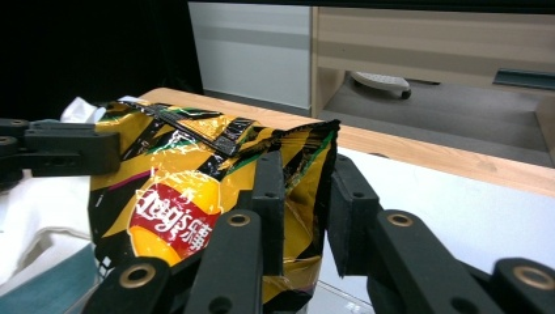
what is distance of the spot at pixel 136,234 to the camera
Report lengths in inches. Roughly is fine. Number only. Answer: 6
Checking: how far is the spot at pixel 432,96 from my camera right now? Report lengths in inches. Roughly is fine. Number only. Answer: 71
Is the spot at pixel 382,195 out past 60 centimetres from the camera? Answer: No.
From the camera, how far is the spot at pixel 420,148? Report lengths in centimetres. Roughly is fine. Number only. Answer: 45
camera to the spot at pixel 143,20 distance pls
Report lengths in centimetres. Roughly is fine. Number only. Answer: 141
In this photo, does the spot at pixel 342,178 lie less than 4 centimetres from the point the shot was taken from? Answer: No.
